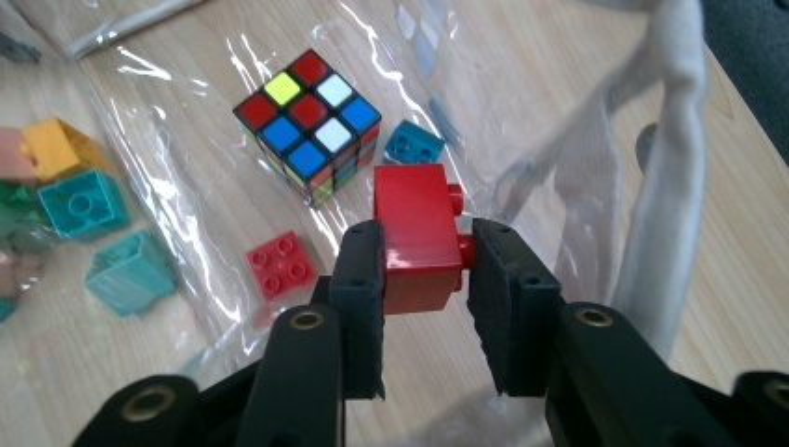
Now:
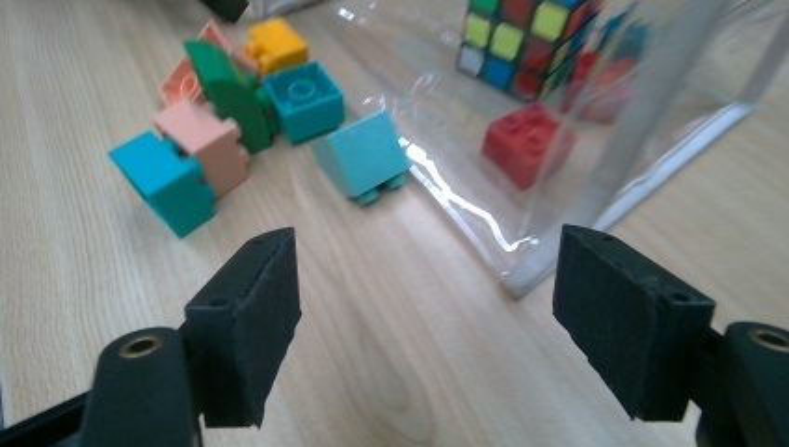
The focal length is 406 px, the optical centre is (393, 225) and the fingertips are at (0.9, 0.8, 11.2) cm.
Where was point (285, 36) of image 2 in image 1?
[61, 145]
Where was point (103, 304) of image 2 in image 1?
out of view
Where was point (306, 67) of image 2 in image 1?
[84, 178]
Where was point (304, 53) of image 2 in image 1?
[79, 167]
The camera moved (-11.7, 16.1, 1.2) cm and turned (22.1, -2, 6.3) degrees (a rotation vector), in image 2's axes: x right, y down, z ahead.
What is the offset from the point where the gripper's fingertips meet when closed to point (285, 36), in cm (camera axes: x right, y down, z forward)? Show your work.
Same point in image 1: (61, 145)
Lens distortion: small
Corrected for the turn = (61, 145) rotated by (-22.1, 2, -6.3) degrees = (81, 339)
Parallax in y = 339 - 36 = 303 px
Pixels from centre = 339 - 225 = 114 px
Depth = (focal length × move down - pixels from centre × move ahead) / parallax = (406 × 16.1 - 114 × 1.2) / 303 = (6536.6 - 136.8) / 303 = 6399.8 / 303 = 21.1 cm
Right of the camera = (x - centre x) × depth / focal length = (285 - 393) × 21.1 / 406 = -5.6 cm
Down from the camera = (y - centre y) × depth / focal length = (36 - 225) × 21.1 / 406 = -9.8 cm
From the fingertips = (right, down, depth) - fingertips = (-5.6, -9.8, 21.1) - (0.9, 0.8, 11.2) = (-6.5, -10.6, 9.9) cm
Between the fingers? no
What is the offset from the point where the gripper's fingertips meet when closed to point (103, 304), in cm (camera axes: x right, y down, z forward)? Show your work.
Same point in image 1: out of view, so can't triangulate
Depth ≈ 16.0 cm
Right of the camera ≈ -11.6 cm
Down from the camera ≈ 3.2 cm
From the fingertips = (right, down, depth) - fingertips = (-11.6, 3.2, 16.0) - (0.9, 0.8, 11.2) = (-12.5, 2.4, 4.8) cm
Between the fingers? no
